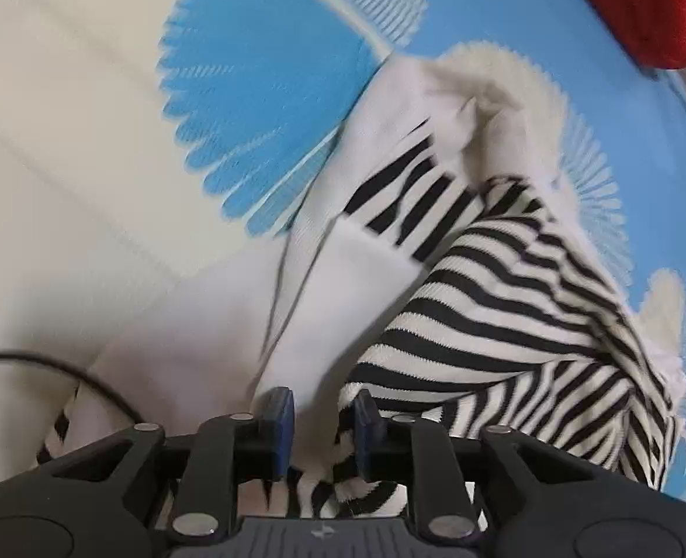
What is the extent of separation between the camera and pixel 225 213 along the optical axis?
183 millimetres

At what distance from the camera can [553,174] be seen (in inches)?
11.76

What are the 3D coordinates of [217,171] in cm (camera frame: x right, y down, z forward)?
(-5.5, -4.8, 18.3)

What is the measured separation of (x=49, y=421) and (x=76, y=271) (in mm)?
62

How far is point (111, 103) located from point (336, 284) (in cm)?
13.5

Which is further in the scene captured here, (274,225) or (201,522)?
(274,225)

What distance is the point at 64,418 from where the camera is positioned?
0.139m

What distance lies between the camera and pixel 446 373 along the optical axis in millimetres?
197

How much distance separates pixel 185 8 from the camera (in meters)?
0.185

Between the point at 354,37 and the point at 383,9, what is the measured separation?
0.139 feet

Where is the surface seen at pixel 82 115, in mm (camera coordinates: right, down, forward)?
(-115, -74, 157)

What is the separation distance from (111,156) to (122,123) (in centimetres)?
1.7

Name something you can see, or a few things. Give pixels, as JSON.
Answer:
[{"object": "black-and-white striped garment", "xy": [503, 313]}, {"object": "black cable", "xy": [14, 356]}]

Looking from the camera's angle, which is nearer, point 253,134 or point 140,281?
point 140,281

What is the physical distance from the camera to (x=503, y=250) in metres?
0.221

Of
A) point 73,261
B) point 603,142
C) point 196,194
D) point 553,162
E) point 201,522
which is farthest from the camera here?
point 603,142

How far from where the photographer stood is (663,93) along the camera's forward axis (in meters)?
0.517

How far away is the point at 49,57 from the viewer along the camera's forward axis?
151mm
